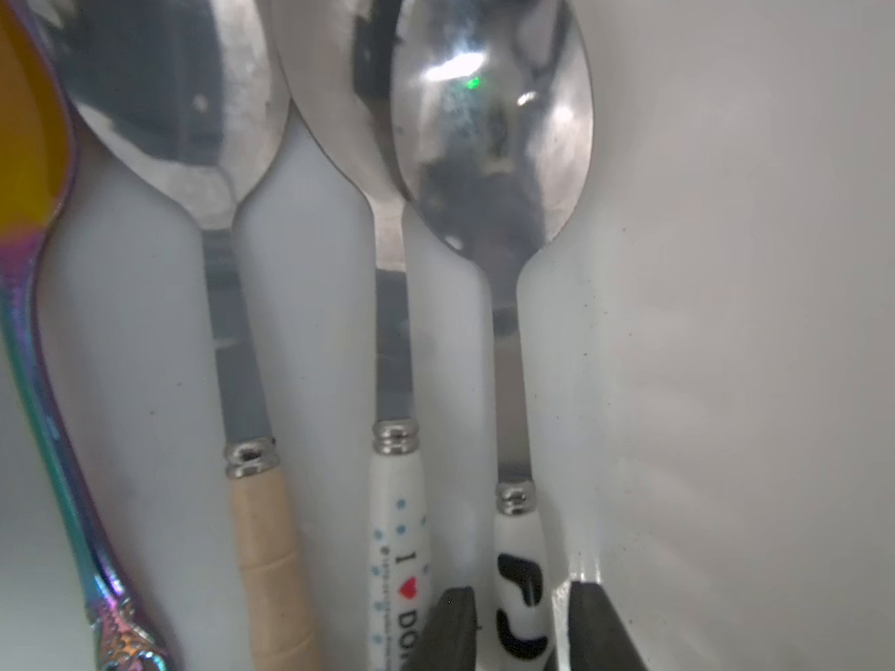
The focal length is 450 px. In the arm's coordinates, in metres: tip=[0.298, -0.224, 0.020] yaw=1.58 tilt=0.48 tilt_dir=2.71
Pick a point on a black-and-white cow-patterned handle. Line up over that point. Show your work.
Black-and-white cow-patterned handle: pixel (519, 569)
Going straight down, the gripper lands at: (516, 604)
Offset right in the image ~ 0.000 m
Offset up in the image ~ 0.009 m
Image right, in the arm's axes = (cos(yaw), sin(yaw)) = (cos(1.58), sin(1.58)) = (-0.009, 1.000)
Image up, in the arm's axes = (-sin(yaw), cos(yaw)) = (-1.000, -0.009)
Move = offset right * image right + offset up * image up = 0.000 * (-0.009, 1.000) + 0.009 * (-1.000, -0.009) = (-0.009, 0.000) m
Goal = tip + move = (0.298, -0.224) + (-0.009, 0.000) = (0.289, -0.224) m
Distance to move = sqrt((-0.009)**2 + 0.000**2) = 0.009 m
Lined up to begin with (within 0.02 m)? 0.009 < 0.02, so yes
